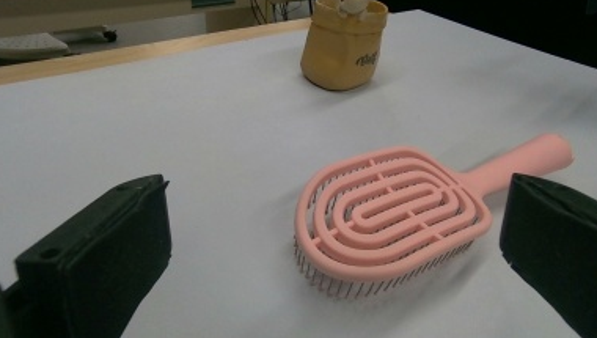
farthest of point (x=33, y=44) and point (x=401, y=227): point (x=33, y=44)
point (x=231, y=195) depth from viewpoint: 225 mm
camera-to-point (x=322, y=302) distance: 172 mm
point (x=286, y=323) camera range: 162 mm
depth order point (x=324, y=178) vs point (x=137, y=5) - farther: point (x=137, y=5)
